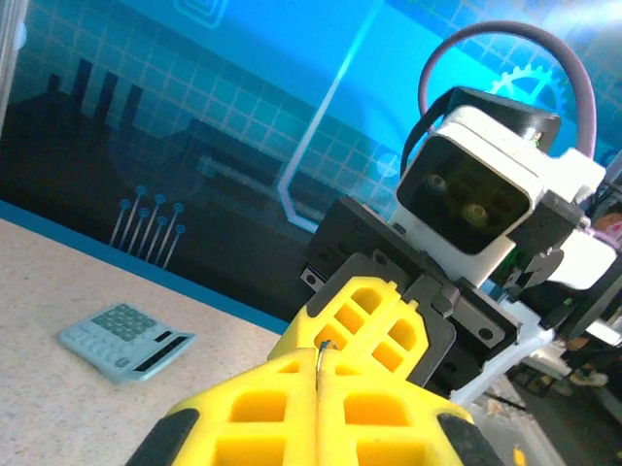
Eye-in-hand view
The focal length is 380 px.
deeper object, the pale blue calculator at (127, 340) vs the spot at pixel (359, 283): pale blue calculator at (127, 340)
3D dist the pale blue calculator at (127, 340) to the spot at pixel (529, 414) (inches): 38
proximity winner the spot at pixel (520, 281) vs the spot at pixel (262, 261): spot at pixel (520, 281)
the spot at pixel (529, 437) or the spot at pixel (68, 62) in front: spot at pixel (68, 62)
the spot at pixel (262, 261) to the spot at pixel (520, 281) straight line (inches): 21
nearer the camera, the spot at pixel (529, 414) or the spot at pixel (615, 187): spot at pixel (615, 187)
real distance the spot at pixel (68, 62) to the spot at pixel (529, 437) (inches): 47
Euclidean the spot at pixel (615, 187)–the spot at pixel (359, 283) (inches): 23
